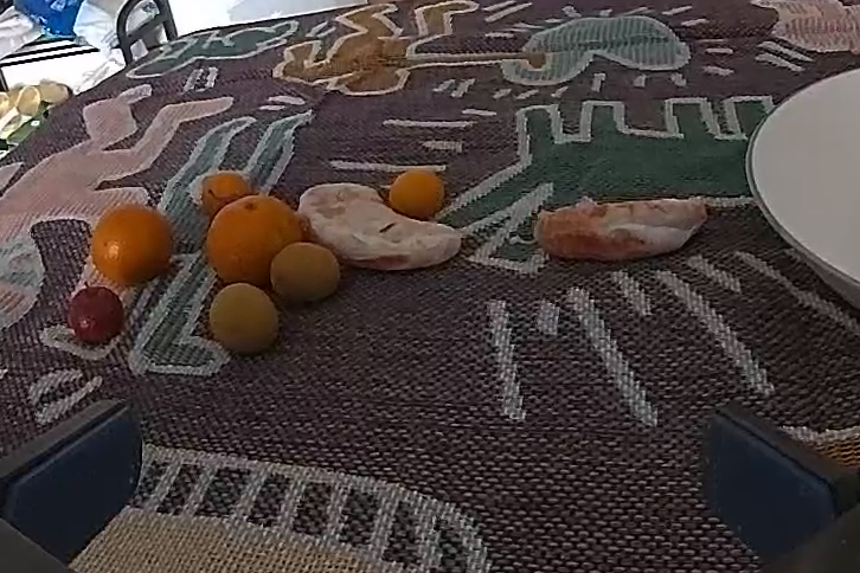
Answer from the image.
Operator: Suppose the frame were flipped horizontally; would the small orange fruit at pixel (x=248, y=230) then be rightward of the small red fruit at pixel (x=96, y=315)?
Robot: No
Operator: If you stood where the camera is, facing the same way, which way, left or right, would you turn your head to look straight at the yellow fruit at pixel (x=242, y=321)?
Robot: Left
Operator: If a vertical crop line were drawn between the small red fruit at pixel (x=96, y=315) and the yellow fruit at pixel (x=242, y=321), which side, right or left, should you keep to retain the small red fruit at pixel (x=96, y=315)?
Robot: Left
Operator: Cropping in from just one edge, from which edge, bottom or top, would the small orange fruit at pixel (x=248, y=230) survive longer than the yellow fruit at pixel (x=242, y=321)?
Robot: Bottom
